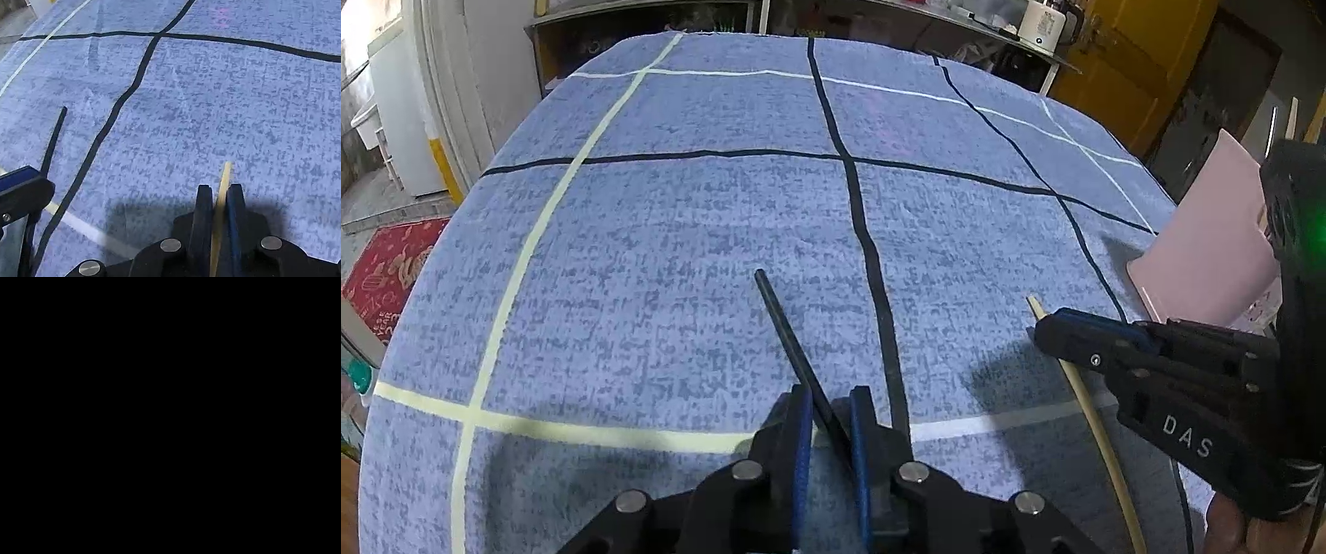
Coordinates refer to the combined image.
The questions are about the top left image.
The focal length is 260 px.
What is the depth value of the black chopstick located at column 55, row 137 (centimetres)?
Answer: 17.9 centimetres
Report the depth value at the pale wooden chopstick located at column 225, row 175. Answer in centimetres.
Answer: 13.0 centimetres
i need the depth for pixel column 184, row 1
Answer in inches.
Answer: 9.4 inches
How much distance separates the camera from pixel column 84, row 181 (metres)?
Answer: 0.153 metres
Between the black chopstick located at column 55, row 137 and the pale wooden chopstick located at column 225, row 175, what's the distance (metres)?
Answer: 0.124 metres
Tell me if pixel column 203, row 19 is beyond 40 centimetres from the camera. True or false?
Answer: false
